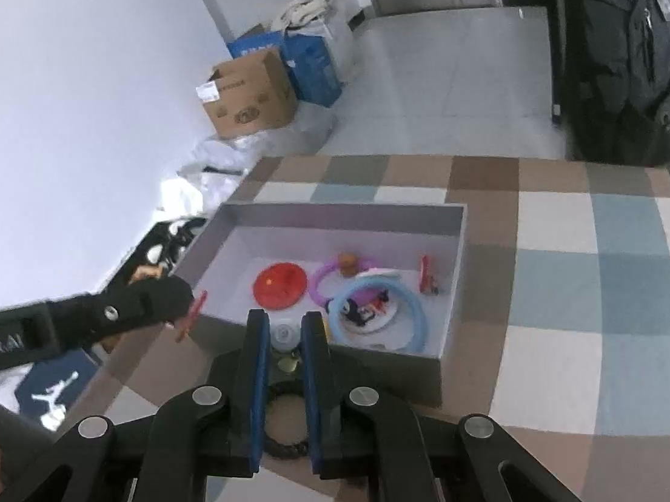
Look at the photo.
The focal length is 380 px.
camera frame: the location of the box at (x=247, y=95) relative to the red disc at (x=281, y=286), as left/right, up/down, forward/back distances? Answer: Left by 4.7 inches, up by 17.9 inches, forward by 33.1 inches
Is the red disc narrow enough for a parallel gripper with a 2.5 inches stroke? Return a boolean. Answer: True
